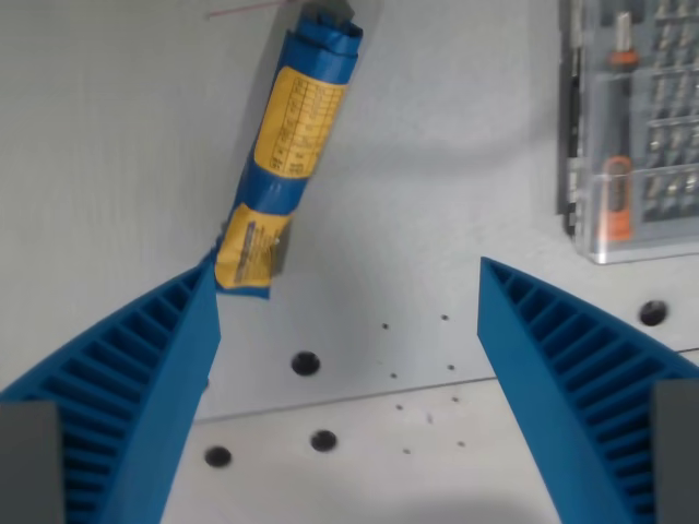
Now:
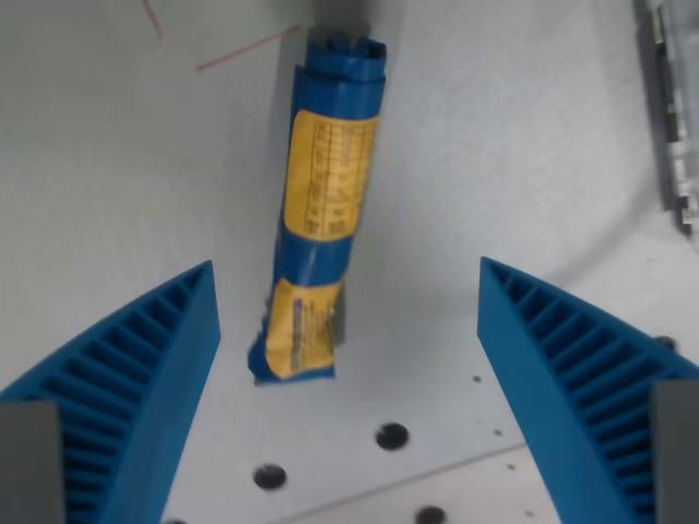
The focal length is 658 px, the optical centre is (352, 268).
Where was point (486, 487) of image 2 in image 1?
[376, 422]
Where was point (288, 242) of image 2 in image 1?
[253, 173]
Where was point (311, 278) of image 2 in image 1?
[267, 207]
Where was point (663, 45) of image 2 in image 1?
[577, 78]
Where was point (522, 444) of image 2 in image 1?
[412, 389]
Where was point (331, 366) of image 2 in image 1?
[267, 288]
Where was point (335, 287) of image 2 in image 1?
[285, 219]
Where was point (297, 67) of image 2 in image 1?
[288, 31]
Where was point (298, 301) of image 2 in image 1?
[252, 224]
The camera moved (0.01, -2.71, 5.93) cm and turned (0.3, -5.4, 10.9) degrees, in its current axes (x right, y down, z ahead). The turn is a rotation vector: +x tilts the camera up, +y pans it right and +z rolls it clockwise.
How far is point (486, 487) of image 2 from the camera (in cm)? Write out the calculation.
Same point in image 1: (376, 422)
Lens distortion: small
With the camera's turn undone = (376, 422) rotated by (-0.3, 5.4, -10.9) degrees = (468, 414)
Shift in y = 414 - 487 = -73 px
Pixels from centre = 414 - 268 = 146 px
Depth = (focal length * move down - pixels from centre * move ahead) / shift = (658 * (-2.71) - 146 * 5.93) / (-73) = (-1783.18 - 865.78) / (-73) = -2648.96 / (-73) = 36.3 cm
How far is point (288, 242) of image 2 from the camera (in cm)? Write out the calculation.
Same point in image 1: (253, 173)
Lens distortion: small
With the camera's turn undone = (253, 173) rotated by (-0.3, 5.4, -10.9) degrees = (300, 192)
Shift in y = 192 - 242 = -50 px
Pixels from centre = 192 - 268 = -76 px
Depth = (focal length * move down - pixels from centre * move ahead) / shift = (658 * (-2.71) - (-76) * 5.93) / (-50) = (-1783.18 - (-450.68)) / (-50) = -1332.5 / (-50) = 26.6 cm
